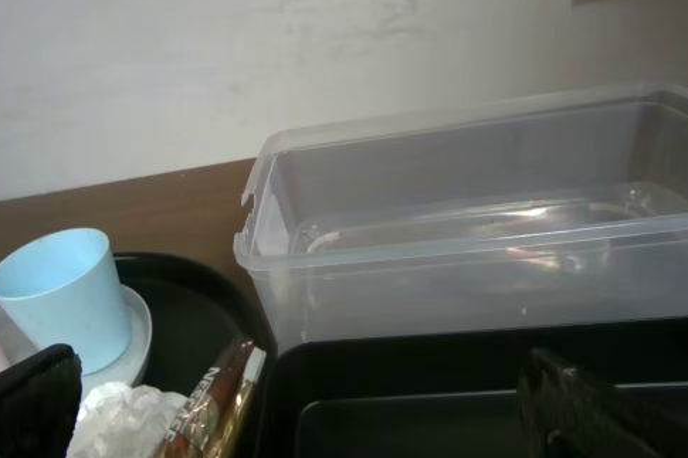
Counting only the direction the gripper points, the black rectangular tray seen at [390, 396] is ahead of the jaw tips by 12.9 cm.
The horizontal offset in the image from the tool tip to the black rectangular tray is 5.5 cm right.
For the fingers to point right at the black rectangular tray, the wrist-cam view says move down.
